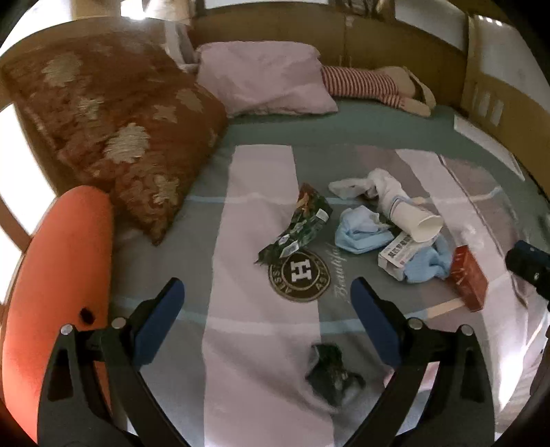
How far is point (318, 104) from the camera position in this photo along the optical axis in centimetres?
59.1

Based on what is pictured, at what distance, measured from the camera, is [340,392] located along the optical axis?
119 mm

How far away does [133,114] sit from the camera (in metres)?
0.262

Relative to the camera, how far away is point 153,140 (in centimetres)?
28.1

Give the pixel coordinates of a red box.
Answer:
(469, 279)

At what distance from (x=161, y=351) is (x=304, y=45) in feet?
3.456

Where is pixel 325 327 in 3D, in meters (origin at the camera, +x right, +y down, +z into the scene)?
(0.065, 0.117, 0.207)

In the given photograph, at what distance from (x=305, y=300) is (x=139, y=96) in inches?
16.22

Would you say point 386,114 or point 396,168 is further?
point 386,114

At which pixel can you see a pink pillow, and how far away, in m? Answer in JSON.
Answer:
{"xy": [265, 83], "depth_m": 0.577}

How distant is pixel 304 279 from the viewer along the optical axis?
9.83 inches

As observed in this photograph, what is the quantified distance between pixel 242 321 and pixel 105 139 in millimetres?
324

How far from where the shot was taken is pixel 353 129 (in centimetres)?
53.0

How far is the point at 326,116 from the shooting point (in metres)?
0.599

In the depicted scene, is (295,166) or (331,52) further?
(331,52)

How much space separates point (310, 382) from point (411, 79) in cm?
118.0

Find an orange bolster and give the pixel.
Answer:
(58, 275)

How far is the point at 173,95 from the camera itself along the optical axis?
0.330 m

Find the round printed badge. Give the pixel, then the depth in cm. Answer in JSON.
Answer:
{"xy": [300, 275], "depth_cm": 25.3}

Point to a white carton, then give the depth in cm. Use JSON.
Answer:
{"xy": [399, 253], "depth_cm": 23.4}

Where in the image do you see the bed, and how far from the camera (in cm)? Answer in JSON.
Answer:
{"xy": [378, 131], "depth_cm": 52.8}

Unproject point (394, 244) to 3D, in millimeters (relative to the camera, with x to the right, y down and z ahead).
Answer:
(172, 31, 247)

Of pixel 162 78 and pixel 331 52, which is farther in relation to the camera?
pixel 331 52
